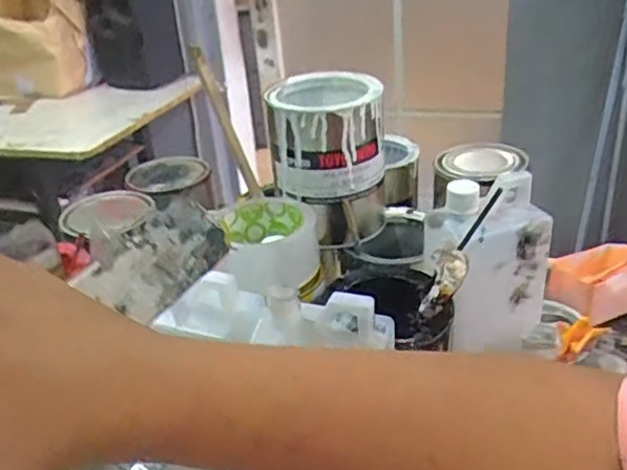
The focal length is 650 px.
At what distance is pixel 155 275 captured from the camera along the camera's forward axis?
1.012 ft

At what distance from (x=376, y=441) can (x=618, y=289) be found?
613 mm

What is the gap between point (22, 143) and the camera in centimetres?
157.4

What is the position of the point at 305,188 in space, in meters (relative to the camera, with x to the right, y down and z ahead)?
(-0.008, -0.042, 0.583)

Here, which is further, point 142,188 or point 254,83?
point 254,83

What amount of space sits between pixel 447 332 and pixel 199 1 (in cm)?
168.0

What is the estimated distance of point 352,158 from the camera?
1.867 ft

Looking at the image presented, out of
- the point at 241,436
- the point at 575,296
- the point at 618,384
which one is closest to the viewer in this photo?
the point at 241,436

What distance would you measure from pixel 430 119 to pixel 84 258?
1705 mm

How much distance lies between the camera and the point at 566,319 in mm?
732

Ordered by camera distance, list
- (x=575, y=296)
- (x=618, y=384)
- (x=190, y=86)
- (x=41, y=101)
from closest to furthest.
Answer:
(x=618, y=384) < (x=575, y=296) < (x=41, y=101) < (x=190, y=86)

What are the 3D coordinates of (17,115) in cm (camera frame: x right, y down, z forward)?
(-82.1, -33.1, 179.6)

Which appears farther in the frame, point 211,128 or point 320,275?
point 211,128

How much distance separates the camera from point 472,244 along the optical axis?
526mm

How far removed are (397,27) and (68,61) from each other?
3.353 ft

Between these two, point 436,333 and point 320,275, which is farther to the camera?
point 320,275

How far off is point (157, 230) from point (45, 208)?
143.7 centimetres

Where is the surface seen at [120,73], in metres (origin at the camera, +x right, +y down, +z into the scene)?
(-0.549, -0.458, 1.839)

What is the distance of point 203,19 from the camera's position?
196.7 cm

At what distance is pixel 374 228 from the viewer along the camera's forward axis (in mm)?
637

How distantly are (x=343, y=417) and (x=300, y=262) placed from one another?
331 millimetres

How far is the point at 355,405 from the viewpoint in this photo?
24.3cm

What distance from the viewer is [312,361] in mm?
245
